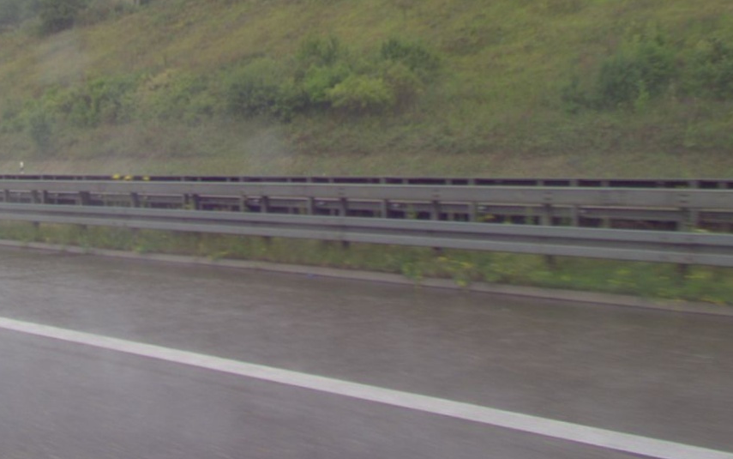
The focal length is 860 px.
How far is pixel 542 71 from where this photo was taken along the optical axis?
4037 centimetres

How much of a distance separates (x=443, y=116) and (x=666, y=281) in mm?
29132

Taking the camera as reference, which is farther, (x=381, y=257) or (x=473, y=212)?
(x=473, y=212)

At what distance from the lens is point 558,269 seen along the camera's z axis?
410 inches

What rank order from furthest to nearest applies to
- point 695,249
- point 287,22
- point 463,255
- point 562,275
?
point 287,22, point 463,255, point 562,275, point 695,249

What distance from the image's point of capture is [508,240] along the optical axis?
1033 cm

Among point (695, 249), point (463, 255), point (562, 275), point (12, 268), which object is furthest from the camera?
point (12, 268)

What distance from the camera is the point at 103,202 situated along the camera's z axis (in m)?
15.3

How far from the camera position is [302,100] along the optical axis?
4197cm

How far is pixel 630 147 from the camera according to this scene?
32436mm

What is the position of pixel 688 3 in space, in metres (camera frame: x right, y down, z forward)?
(14.68, -10.38, 43.43)

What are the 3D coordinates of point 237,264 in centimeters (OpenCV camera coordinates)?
(-183, 50, 1217)

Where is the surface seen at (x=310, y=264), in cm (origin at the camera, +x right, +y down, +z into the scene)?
(-78, 47, 1170)

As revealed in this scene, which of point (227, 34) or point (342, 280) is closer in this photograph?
point (342, 280)

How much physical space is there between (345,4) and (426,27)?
37.2ft

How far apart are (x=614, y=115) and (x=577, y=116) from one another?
60.1 inches

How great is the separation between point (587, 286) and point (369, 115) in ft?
102

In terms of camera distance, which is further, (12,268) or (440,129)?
(440,129)

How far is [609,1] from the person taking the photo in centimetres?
4626

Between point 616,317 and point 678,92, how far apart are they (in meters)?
27.4

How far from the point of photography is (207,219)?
12.3 meters

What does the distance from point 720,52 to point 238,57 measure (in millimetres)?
29941

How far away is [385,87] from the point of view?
133 feet
